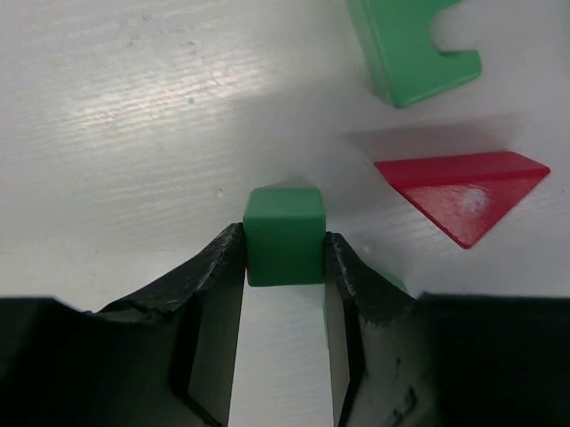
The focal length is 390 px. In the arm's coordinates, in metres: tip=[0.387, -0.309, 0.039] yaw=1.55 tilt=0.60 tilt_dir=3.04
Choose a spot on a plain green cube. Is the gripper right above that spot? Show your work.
Plain green cube: pixel (285, 219)
Spot straight below the gripper: (285, 237)
Error right in the picture ≈ 0.000 m
Error up in the picture ≈ 0.010 m
Picture right, in the arm's axes = (cos(yaw), sin(yaw)) = (cos(1.55), sin(1.55)) = (0.021, 1.000)
Picture up, in the arm's axes = (-sin(yaw), cos(yaw)) = (-1.000, 0.021)
Move = error right × picture right + error up × picture up = 0.000 × (0.021, 1.000) + 0.010 × (-1.000, 0.021) = (-0.010, 0.000) m
New position = tip + move = (0.387, -0.309) + (-0.010, 0.000) = (0.377, -0.309) m
Length of the move = √((-0.010)² + 0.000²) = 0.010 m
Lined up (within 0.02 m)? 0.010 < 0.02, so yes
